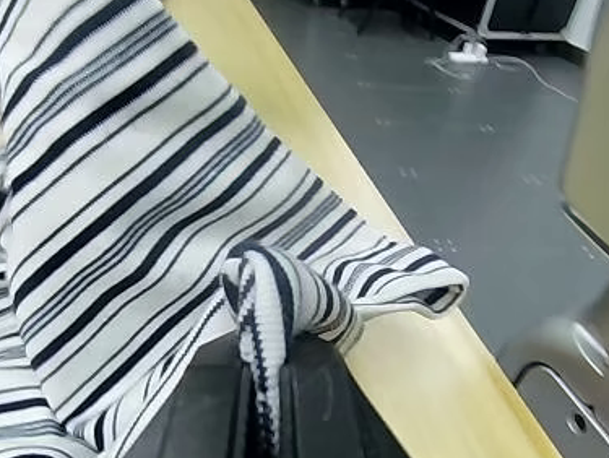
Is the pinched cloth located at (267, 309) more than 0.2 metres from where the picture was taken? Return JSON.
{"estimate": false}
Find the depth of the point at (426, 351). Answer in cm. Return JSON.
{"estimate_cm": 19.5}
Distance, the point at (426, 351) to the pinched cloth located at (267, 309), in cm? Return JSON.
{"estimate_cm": 13.7}
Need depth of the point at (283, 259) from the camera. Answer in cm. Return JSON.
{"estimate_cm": 8.4}
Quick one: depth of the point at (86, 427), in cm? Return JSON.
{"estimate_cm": 12.9}
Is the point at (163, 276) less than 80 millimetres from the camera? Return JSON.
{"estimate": false}
